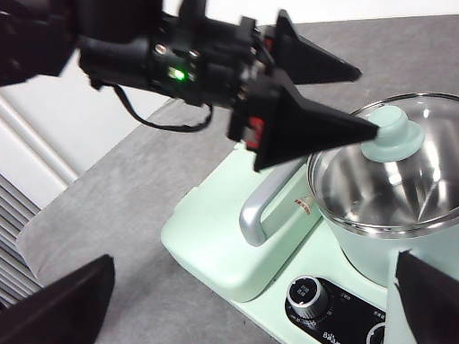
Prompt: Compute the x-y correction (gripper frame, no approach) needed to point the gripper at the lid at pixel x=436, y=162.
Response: 14 cm right; 4 cm down

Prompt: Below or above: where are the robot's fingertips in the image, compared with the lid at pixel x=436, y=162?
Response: below

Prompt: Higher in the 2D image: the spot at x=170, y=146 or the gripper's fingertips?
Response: the spot at x=170, y=146

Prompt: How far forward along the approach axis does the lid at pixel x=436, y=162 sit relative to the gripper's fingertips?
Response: 19 cm

